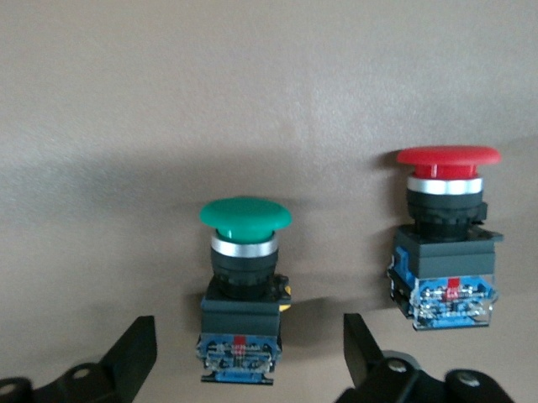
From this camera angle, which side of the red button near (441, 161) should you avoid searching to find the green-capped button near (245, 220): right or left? right
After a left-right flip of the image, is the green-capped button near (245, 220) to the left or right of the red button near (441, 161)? right
